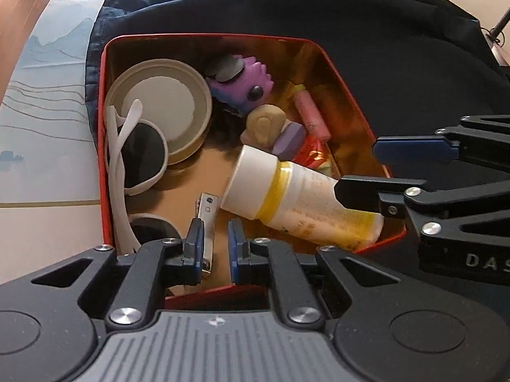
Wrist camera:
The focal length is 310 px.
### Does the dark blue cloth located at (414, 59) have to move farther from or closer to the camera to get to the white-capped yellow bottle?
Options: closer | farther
closer

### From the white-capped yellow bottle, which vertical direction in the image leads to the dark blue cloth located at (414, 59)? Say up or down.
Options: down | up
up

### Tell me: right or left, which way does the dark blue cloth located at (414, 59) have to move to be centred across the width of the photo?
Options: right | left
left

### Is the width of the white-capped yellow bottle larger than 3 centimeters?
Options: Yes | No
Yes

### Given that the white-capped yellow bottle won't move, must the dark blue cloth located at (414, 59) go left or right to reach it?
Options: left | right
left

